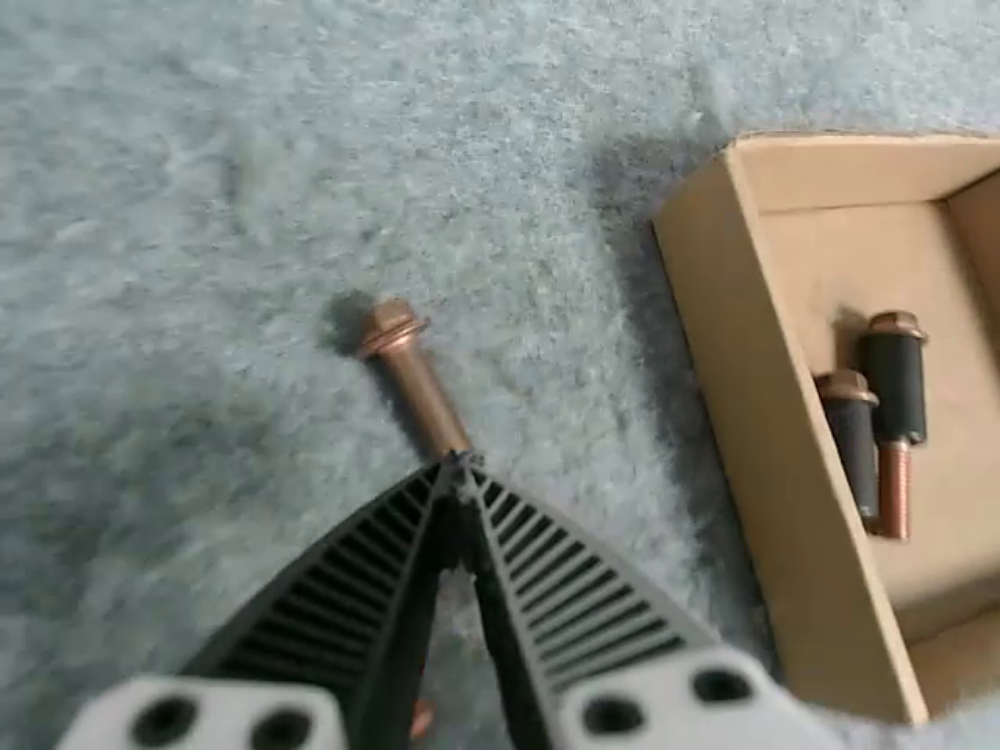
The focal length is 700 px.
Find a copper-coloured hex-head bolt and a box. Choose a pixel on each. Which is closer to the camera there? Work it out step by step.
Copper-coloured hex-head bolt: at (394, 328), depth ≈ 16.7 cm
Box: at (800, 235), depth ≈ 24.4 cm
Comparison: 16.7 < 24.4
Answer: copper-coloured hex-head bolt
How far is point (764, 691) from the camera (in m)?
0.071
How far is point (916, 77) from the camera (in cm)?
29.9
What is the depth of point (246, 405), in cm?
16.4
